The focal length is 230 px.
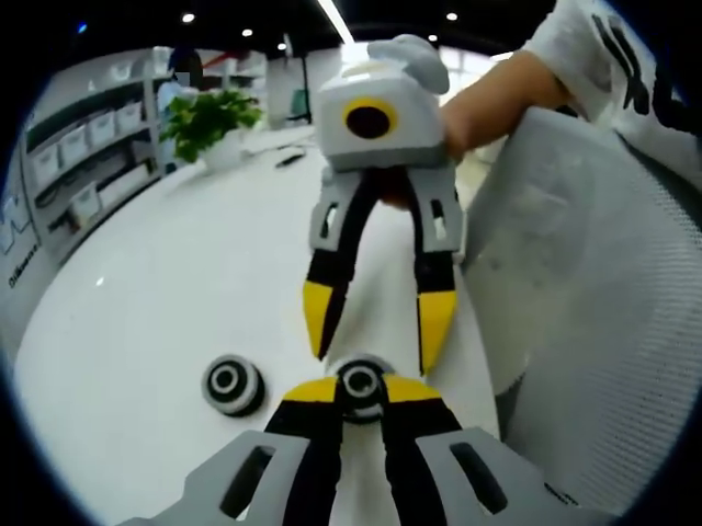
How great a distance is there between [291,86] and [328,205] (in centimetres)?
520.7

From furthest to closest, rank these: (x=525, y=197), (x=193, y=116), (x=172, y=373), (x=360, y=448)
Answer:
(x=193, y=116) → (x=525, y=197) → (x=172, y=373) → (x=360, y=448)

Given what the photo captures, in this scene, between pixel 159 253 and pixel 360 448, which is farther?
pixel 159 253

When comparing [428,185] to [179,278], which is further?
[179,278]

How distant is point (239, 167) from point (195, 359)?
2.235ft

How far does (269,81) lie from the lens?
3446mm

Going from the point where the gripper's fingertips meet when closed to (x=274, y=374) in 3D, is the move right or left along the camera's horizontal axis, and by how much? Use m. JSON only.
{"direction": "left", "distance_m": 0.061}

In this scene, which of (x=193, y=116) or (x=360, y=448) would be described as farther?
(x=193, y=116)

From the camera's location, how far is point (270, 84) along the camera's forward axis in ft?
11.458

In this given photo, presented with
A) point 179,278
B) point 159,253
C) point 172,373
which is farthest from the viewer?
point 159,253

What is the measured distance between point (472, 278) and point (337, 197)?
17.6cm

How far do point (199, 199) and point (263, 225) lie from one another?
294mm

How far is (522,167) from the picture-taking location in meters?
0.177

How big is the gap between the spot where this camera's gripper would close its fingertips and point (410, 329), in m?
0.067

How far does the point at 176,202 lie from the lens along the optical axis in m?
0.465

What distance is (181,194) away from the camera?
509 mm

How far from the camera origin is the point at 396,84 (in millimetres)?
87

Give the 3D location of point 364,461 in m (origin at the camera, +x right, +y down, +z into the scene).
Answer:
(0.004, 0.109, 0.099)

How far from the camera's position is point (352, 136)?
115 mm

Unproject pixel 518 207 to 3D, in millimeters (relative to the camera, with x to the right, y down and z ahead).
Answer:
(163, -62, 189)

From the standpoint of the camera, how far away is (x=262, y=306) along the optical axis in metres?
0.192

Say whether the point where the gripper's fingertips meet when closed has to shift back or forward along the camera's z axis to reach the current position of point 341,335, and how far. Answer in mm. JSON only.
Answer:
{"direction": "forward", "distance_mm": 53}

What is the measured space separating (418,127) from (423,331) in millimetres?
110

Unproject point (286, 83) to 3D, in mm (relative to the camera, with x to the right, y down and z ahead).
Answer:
(-1445, -3812, 3506)

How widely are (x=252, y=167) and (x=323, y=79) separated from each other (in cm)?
481.3

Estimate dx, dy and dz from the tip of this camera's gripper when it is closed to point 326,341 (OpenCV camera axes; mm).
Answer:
(-23, -13, 27)

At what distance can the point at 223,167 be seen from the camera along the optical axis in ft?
2.044
